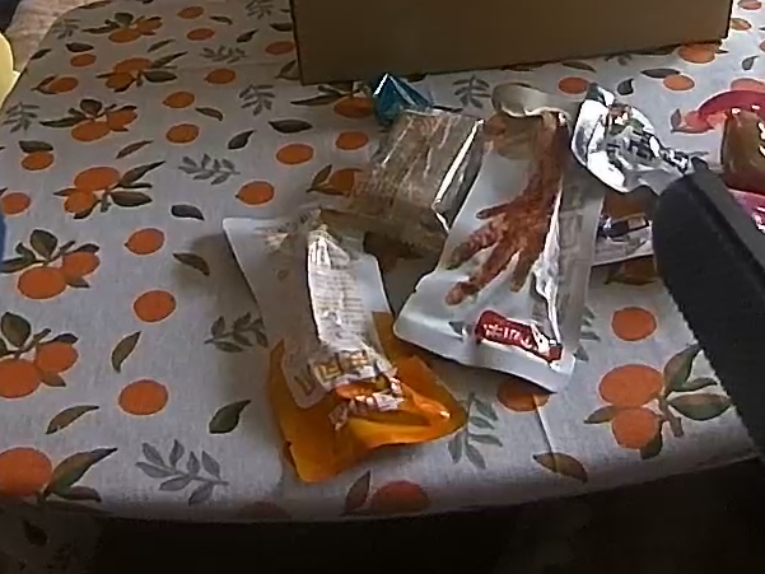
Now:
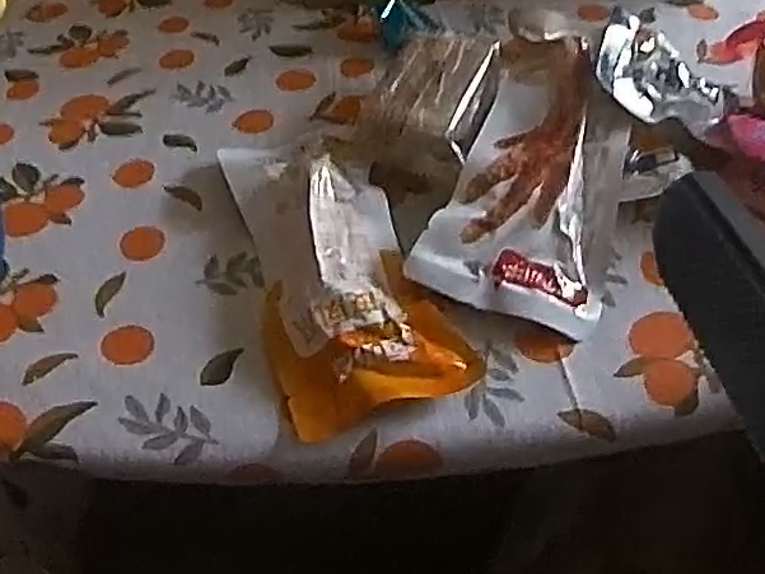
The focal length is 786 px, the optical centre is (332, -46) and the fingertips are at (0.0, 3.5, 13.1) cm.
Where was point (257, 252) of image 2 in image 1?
[261, 314]
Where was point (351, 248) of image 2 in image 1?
[346, 310]
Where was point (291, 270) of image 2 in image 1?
[292, 330]
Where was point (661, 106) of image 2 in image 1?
[632, 176]
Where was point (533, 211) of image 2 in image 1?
[512, 275]
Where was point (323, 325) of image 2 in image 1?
[321, 379]
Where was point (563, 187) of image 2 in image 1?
[539, 253]
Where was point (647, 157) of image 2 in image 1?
[619, 223]
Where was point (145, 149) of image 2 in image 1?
[155, 218]
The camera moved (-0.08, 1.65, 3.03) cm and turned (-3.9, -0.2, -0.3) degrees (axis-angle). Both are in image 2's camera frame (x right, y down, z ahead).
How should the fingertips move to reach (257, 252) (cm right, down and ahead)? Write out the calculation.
Match in image 1: (261, 314)
Lens distortion: too large to triangulate
Depth by eye ≈ 30.3 cm
Right of the camera ≈ -3.1 cm
Down from the camera ≈ 12.2 cm
Offset = (right, down, depth) - fingertips = (-3.1, 12.2, 30.3) - (0.0, 3.5, 13.1) = (-3.1, 8.7, 17.2) cm
Between the fingers? no
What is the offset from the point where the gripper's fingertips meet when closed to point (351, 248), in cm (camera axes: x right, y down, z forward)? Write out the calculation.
Match in image 1: (346, 310)
Lens distortion: too large to triangulate
Depth by eye ≈ 28.6 cm
Right of the camera ≈ 0.7 cm
Down from the camera ≈ 11.3 cm
Offset = (right, down, depth) - fingertips = (0.7, 11.3, 28.6) - (0.0, 3.5, 13.1) = (0.7, 7.8, 15.5) cm
Between the fingers? no
